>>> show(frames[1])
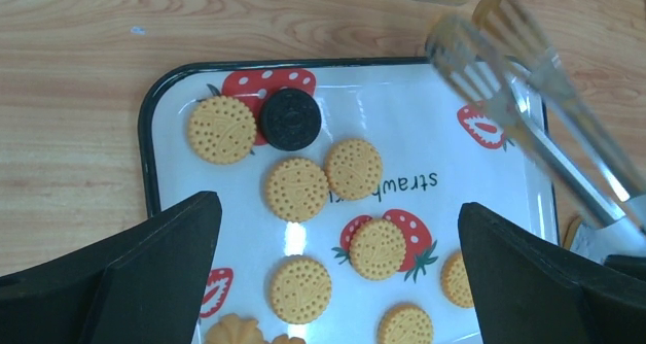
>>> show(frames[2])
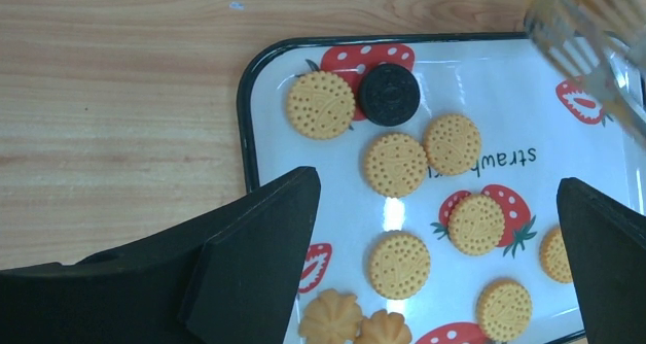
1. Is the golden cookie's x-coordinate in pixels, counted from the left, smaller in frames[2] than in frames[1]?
No.
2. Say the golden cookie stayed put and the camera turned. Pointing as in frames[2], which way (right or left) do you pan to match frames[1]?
Right.
